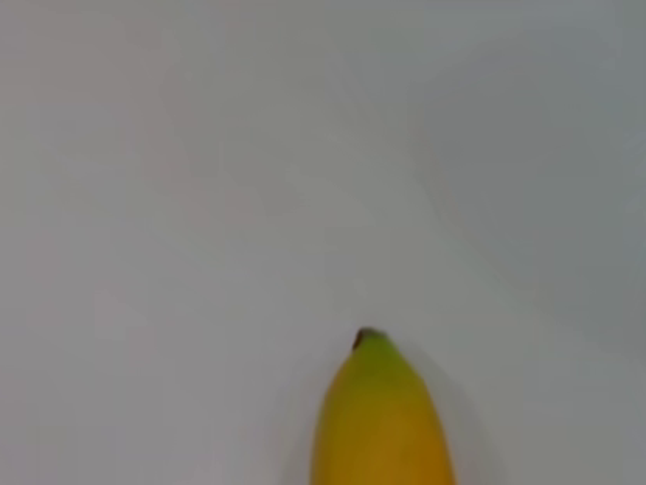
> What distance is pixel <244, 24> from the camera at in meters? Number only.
0.342
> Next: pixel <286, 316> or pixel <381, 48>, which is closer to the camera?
pixel <286, 316>
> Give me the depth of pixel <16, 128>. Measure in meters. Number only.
0.317
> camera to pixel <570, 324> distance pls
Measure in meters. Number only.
0.258
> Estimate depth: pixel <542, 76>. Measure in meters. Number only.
0.315
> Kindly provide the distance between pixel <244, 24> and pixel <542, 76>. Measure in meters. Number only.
0.108
